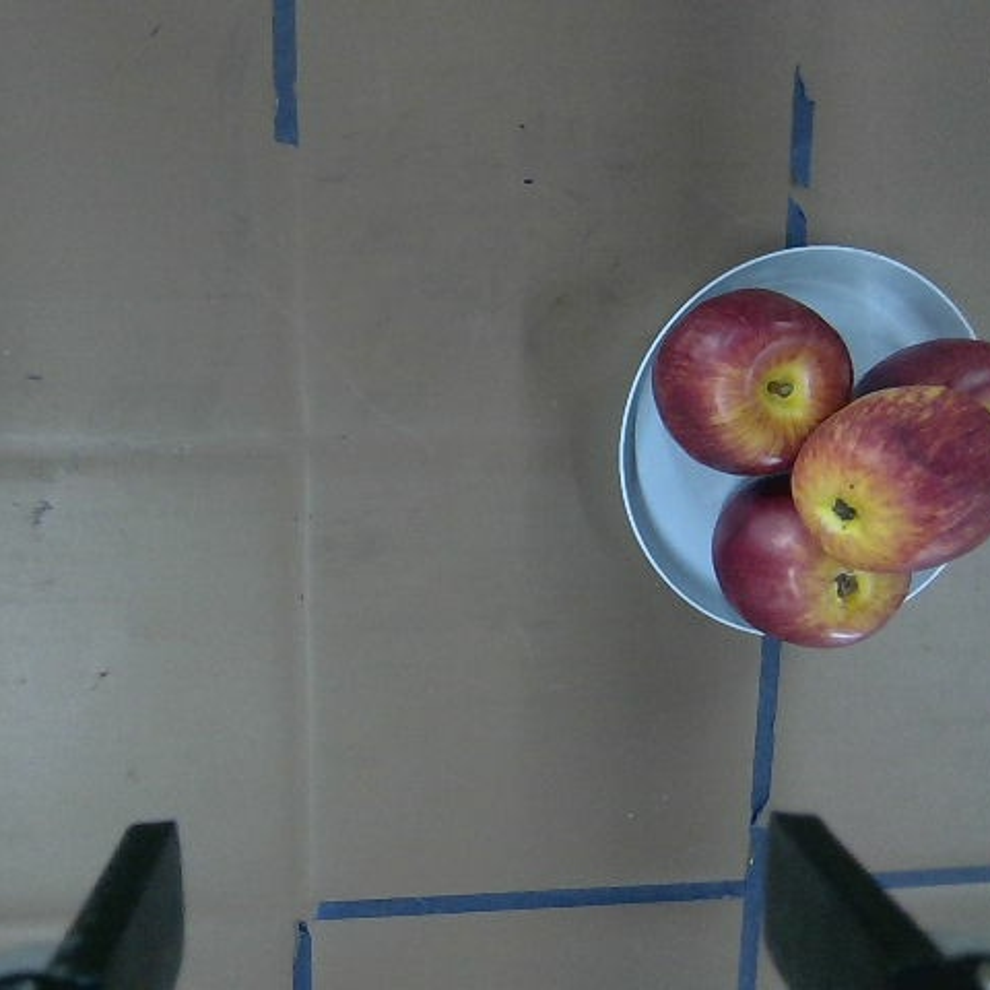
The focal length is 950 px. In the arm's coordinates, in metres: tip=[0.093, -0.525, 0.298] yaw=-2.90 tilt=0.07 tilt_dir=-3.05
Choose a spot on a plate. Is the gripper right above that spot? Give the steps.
Plate: at (883, 308)
Where the gripper would land: (378, 554)
Offset right in the image ~ 0.242 m
Offset up in the image ~ 0.111 m
Image right, in the arm's axes = (cos(yaw), sin(yaw)) = (cos(-2.90), sin(-2.90)) = (-0.971, -0.239)
Image up, in the arm's axes = (-sin(yaw), cos(yaw)) = (0.239, -0.971)
Move = offset right * image right + offset up * image up = 0.242 * (-0.971, -0.239) + 0.111 * (0.239, -0.971) = (-0.208, -0.166) m
Target = tip + move = (0.093, -0.525) + (-0.208, -0.166) = (-0.115, -0.691) m
Distance to move = sqrt((-0.208)**2 + (-0.166)**2) = 0.266 m
Lined up (within 0.02 m)? 0.266 >= 0.02, so no
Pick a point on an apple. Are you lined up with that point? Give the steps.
Apple: at (908, 475)
Where the gripper would land: (378, 554)
Offset right in the image ~ 0.189 m
Offset up in the image ~ 0.043 m
Image right, in the arm's axes = (cos(yaw), sin(yaw)) = (cos(-2.90), sin(-2.90)) = (-0.971, -0.239)
Image up, in the arm's axes = (-sin(yaw), cos(yaw)) = (0.239, -0.971)
Move = offset right * image right + offset up * image up = 0.189 * (-0.971, -0.239) + 0.043 * (0.239, -0.971) = (-0.173, -0.087) m
Target = tip + move = (0.093, -0.525) + (-0.173, -0.087) = (-0.080, -0.612) m
Distance to move = sqrt((-0.173)**2 + (-0.087)**2) = 0.194 m
Lined up (within 0.02 m)? 0.194 >= 0.02, so no
